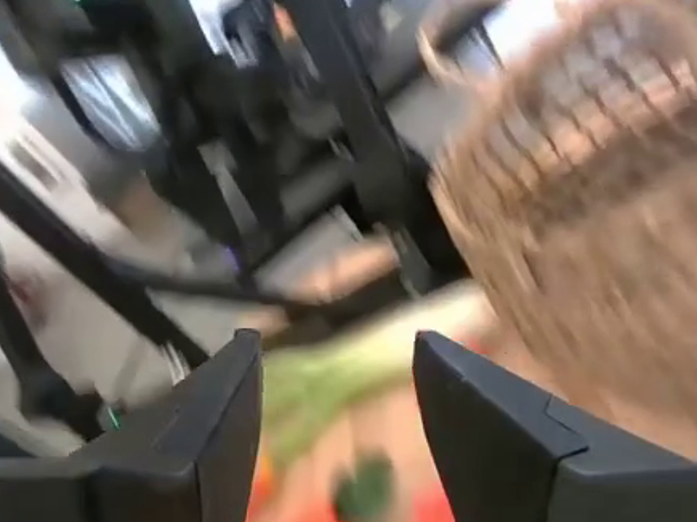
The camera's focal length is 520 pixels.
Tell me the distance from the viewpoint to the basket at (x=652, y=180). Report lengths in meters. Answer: 0.249 meters
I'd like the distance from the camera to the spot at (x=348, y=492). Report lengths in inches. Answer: 17.7 inches
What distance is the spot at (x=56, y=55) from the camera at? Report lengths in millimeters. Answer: 273 millimeters
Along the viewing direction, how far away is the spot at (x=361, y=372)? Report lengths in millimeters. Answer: 608 millimeters
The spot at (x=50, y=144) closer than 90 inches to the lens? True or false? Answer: False
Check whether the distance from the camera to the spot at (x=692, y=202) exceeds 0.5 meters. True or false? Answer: False
